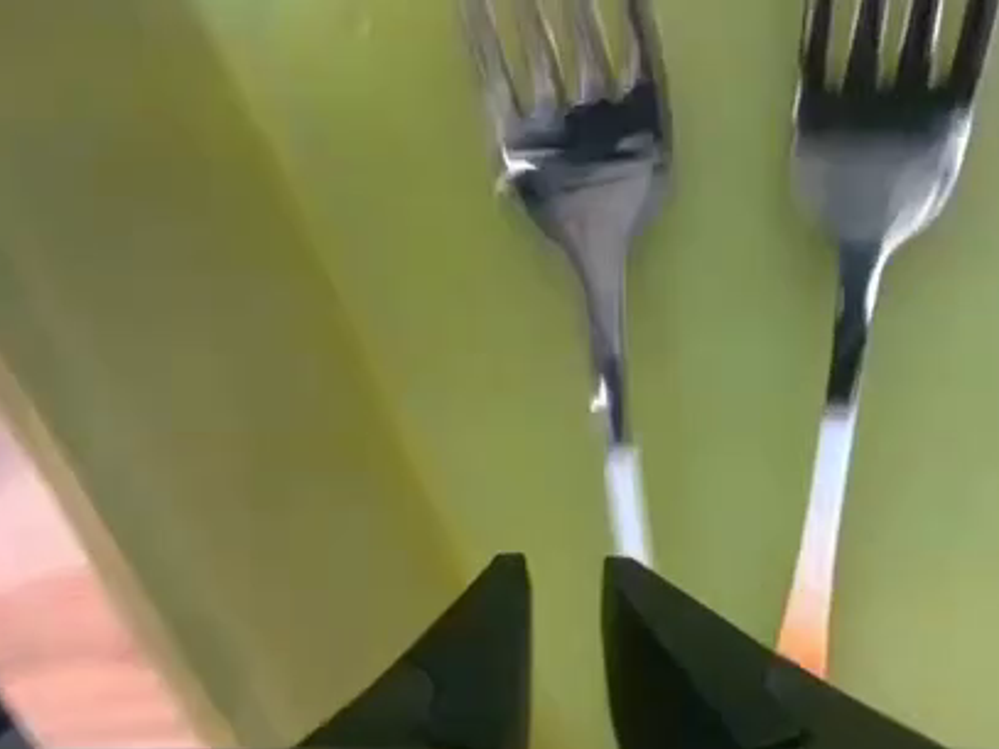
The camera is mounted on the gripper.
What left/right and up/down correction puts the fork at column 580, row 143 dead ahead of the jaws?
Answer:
0.002 m right; 0.058 m up.
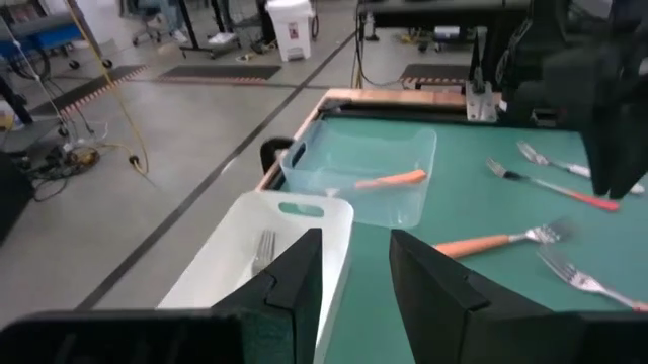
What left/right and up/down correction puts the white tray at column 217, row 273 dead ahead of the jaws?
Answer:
0.121 m left; 0.141 m down.
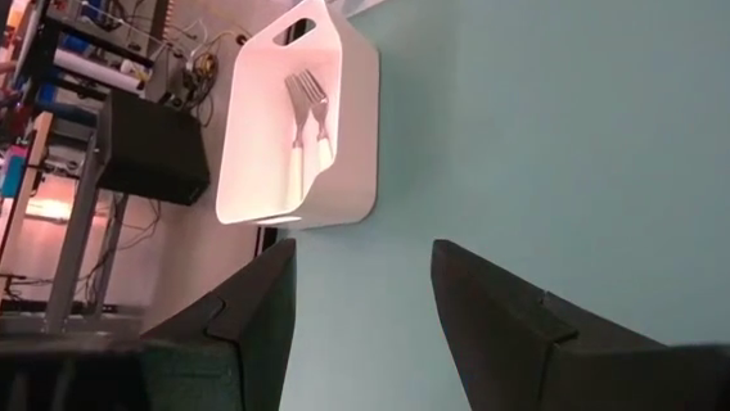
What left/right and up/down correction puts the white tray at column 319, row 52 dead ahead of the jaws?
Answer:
0.019 m left; 0.038 m up.
